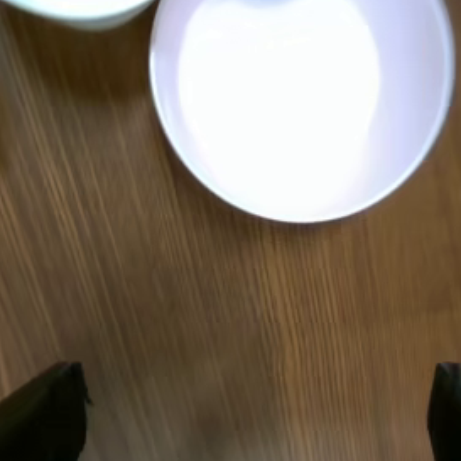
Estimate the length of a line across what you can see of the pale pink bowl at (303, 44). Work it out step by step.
Real size ~ 12.7 cm
Edges: (151, 62), (453, 62)
Size in the image = 453 - 151 = 302 px
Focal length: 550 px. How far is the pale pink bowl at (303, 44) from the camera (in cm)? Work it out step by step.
Distance from the camera = focal length * real size / size in the image = 550 * 12.7 / 302 = 23.1 cm
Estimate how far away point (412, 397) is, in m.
0.292
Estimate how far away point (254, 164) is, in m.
0.257
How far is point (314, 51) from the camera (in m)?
0.256
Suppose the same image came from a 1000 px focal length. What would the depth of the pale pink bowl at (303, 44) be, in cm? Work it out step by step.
Distance from the camera = focal length * real size / size in the image = 1000 * 12.7 / 302 = 42.1 cm
